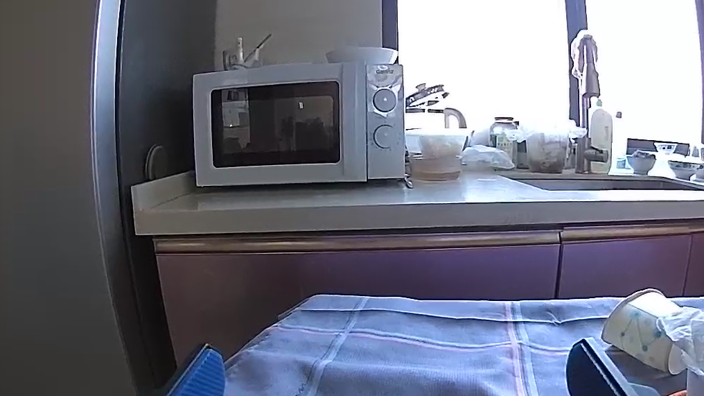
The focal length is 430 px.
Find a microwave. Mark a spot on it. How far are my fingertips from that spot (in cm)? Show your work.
Where the fingertips would meet: at (393, 337), depth ≈ 13.1 cm
Microwave: at (276, 122), depth ≈ 83.5 cm
Ahead = object depth - fingertip depth = 83.5 - 13.1 = 70.4 cm
Right of the fingertips ≈ -24.2 cm
Down from the fingertips ≈ -24.5 cm
Total distance = √(ahead² + right² + down²) = √(70.4² + (-24.2)² + (-24.5)²) = 78.4 cm
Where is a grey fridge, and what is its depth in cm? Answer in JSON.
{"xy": [52, 307], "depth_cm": 56.3}
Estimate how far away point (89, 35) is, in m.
0.487
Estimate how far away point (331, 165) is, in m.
0.847
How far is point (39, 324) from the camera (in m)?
0.566
